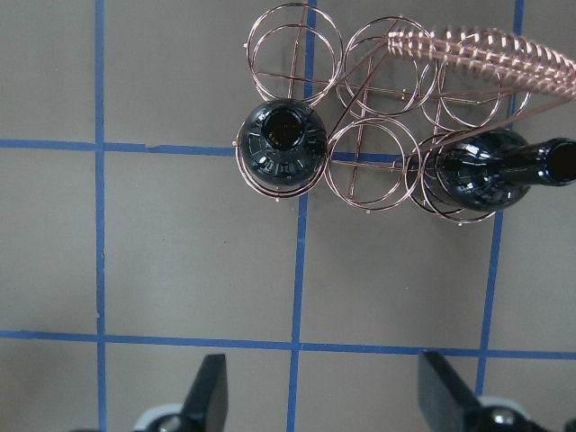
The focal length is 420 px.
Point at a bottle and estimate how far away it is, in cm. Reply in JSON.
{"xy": [283, 139], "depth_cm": 24.1}
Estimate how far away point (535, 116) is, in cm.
48.9
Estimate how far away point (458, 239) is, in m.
0.51
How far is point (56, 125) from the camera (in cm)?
48.8
